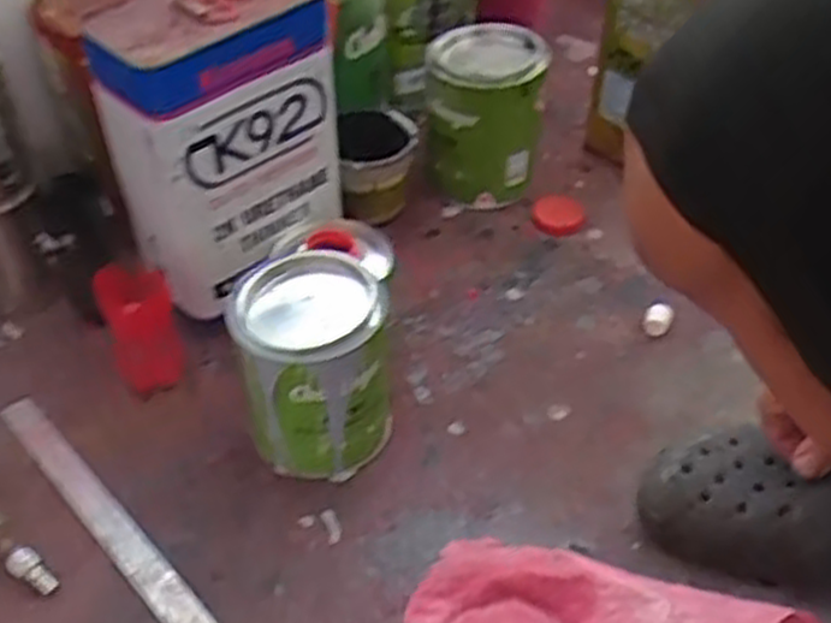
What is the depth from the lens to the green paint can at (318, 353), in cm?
69.9
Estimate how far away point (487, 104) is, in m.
0.849
